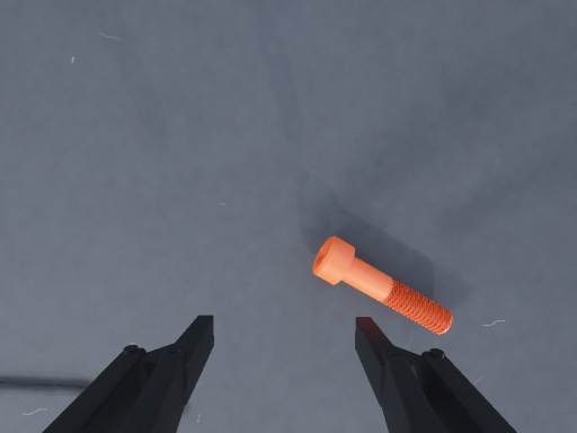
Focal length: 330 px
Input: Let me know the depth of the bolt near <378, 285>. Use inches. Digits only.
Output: 7.2
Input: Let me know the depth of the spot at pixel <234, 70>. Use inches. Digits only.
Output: 7.5
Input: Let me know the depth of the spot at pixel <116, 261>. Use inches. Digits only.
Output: 7.7
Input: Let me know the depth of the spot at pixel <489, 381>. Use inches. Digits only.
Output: 8.3
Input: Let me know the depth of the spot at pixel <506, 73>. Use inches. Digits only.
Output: 7.7
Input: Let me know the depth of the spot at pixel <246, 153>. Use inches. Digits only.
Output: 7.6
